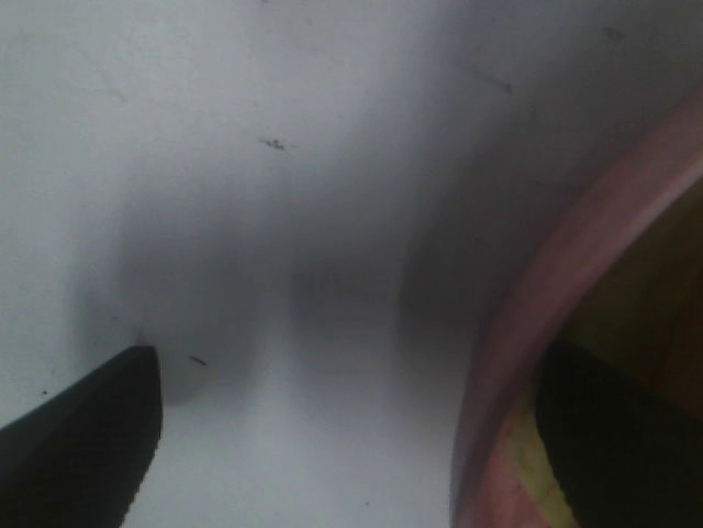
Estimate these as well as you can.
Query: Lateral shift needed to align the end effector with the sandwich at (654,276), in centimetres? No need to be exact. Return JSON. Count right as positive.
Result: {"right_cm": 6}
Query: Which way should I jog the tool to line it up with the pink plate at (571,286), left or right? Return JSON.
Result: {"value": "right"}
